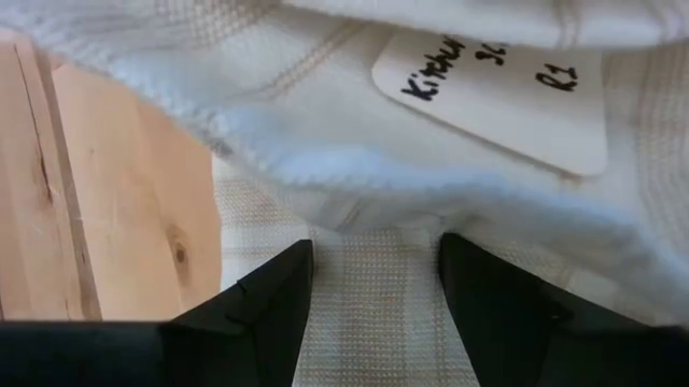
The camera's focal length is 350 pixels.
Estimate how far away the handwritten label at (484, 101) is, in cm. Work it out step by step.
Actual span: about 6.9 cm
Edge pixels: (379, 90), (603, 115)
Span in pixels = sqrt((603 - 379)^2 + (115 - 90)^2) = 225 px
Depth = focal length * actual span / span in pixels = 350 * 6.9 / 225 = 10.7 cm
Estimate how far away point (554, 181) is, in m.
0.104
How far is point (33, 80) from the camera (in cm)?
16.9
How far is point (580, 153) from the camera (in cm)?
10.3
